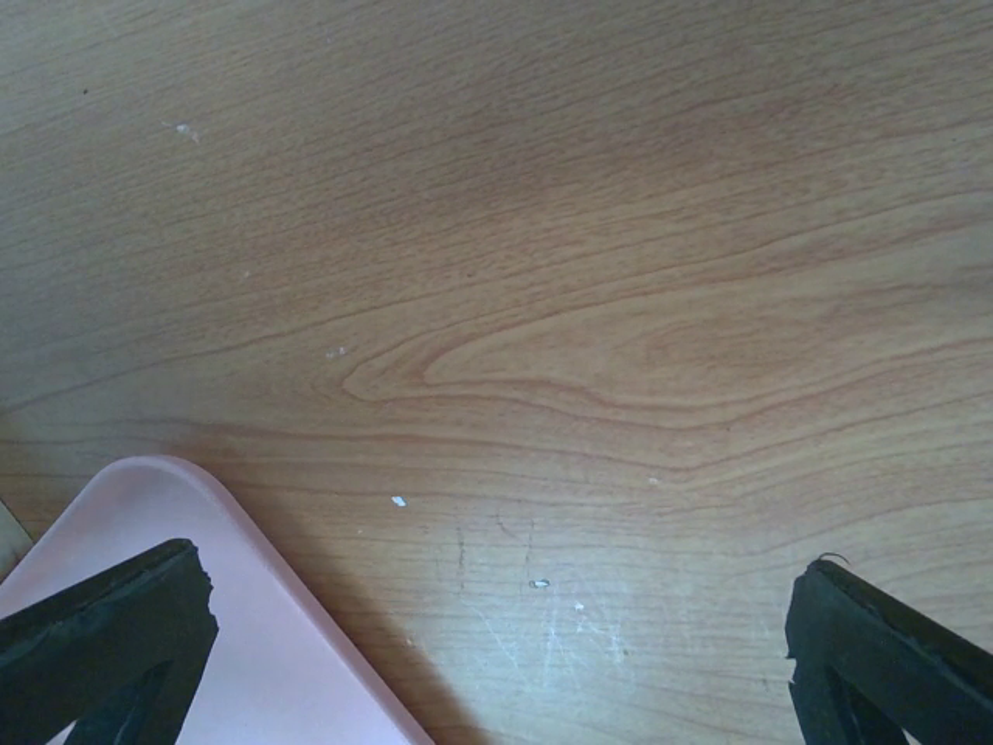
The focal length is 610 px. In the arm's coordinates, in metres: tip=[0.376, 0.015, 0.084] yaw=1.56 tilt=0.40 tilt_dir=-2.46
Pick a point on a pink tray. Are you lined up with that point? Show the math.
Pink tray: pixel (287, 679)
Where the gripper would land: (578, 459)
Offset right in the image ≈ -0.095 m
Offset up in the image ≈ -0.083 m
Image right, in the arm's axes = (cos(yaw), sin(yaw)) = (cos(1.56), sin(1.56)) = (0.011, 1.000)
Image up, in the arm's axes = (-sin(yaw), cos(yaw)) = (-1.000, 0.011)
Move = offset right * image right + offset up * image up = -0.095 * (0.011, 1.000) + (-0.083) * (-1.000, 0.011) = (0.082, -0.096) m
Target = tip + move = (0.376, 0.015) + (0.082, -0.096) = (0.458, -0.081) m
Length of the move = sqrt(0.082^2 + (-0.096)^2) = 0.126 m
Lined up (within 0.02 m)? 0.126 >= 0.02, so no
